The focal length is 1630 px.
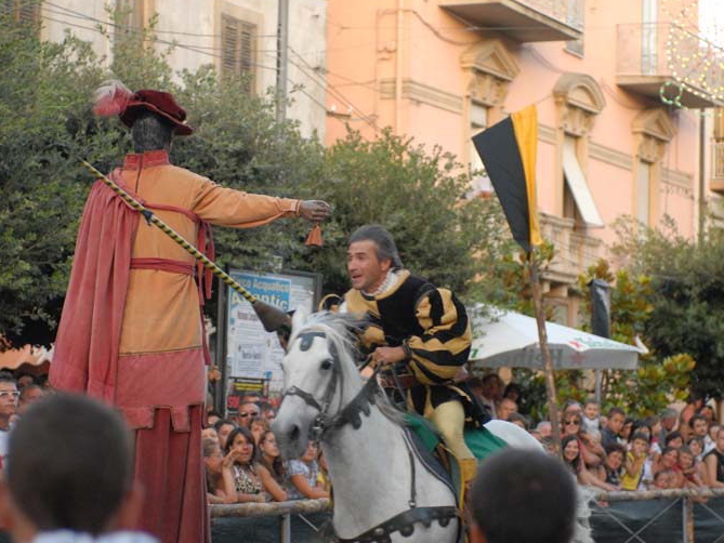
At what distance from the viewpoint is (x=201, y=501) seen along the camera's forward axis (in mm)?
6870

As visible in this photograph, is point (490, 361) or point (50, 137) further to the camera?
point (490, 361)

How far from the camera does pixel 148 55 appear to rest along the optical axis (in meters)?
18.3

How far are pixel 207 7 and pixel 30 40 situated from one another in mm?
9327

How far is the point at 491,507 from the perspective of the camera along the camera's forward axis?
3.96m

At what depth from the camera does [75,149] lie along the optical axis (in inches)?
614

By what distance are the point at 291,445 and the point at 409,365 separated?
1.27 metres

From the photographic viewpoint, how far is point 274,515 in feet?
35.0

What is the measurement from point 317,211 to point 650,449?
454 inches

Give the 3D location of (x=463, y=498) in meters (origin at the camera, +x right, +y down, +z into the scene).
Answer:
(0.49, 1.10, 7.89)

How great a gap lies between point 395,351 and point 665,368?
61.9 ft

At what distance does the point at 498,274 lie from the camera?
2447 centimetres

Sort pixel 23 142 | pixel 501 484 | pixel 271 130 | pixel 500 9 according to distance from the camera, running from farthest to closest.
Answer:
pixel 500 9
pixel 271 130
pixel 23 142
pixel 501 484

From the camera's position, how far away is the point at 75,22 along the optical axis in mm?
20930

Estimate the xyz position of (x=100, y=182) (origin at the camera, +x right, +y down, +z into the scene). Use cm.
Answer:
(-115, -39, 714)

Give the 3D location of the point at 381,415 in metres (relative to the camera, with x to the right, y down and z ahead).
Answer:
(0.09, 0.69, 7.74)

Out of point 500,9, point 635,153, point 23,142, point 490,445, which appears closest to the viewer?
point 490,445

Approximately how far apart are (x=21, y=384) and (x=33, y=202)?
5.23 ft

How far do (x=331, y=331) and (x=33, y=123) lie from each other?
24.6 feet

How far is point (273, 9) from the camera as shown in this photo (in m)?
25.4

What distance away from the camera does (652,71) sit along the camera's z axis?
36688 millimetres

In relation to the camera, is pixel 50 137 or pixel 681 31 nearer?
pixel 50 137
